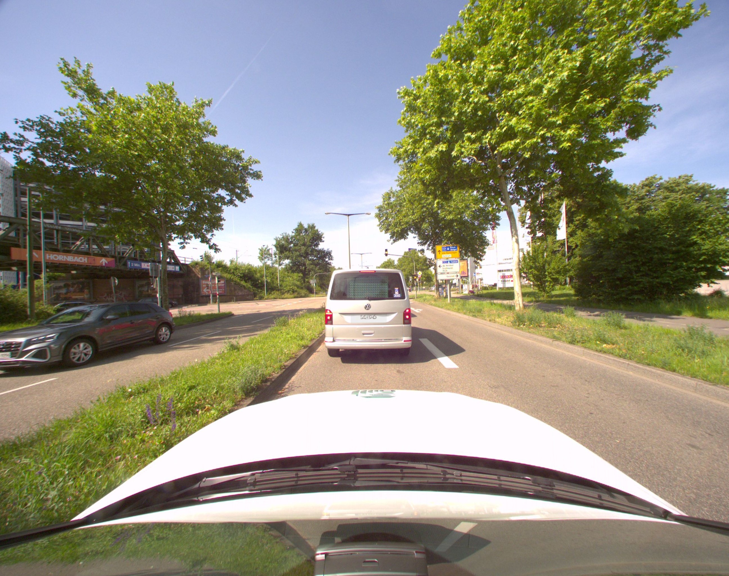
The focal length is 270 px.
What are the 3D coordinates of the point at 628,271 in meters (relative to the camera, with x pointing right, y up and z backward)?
(12.86, 0.72, -13.55)

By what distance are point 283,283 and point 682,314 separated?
191ft

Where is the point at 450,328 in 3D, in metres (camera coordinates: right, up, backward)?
(2.95, -1.54, -9.99)

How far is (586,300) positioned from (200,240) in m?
26.8

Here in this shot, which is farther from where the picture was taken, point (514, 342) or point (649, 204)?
point (649, 204)

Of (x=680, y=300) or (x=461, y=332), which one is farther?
(x=680, y=300)

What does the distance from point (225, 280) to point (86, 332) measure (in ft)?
144

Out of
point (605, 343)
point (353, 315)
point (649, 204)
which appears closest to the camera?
point (353, 315)

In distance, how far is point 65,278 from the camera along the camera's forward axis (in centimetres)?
3663

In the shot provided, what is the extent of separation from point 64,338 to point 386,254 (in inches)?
1071

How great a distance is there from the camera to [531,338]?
7794 millimetres

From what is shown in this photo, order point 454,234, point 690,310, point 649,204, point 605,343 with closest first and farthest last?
point 605,343
point 690,310
point 454,234
point 649,204

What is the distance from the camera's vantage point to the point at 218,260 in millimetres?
50607

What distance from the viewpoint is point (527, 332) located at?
8.08m

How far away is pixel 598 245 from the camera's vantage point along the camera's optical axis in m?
15.5

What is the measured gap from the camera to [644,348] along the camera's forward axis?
5370 millimetres

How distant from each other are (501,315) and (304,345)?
912 cm

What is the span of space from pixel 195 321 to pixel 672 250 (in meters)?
24.7

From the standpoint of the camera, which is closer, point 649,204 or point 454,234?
point 454,234

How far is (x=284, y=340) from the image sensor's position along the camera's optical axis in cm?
672

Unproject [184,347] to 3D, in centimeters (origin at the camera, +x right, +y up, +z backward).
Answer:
(-567, -184, -837)

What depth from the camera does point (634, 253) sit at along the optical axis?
13.6 metres

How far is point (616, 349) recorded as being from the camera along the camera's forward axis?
5.43m
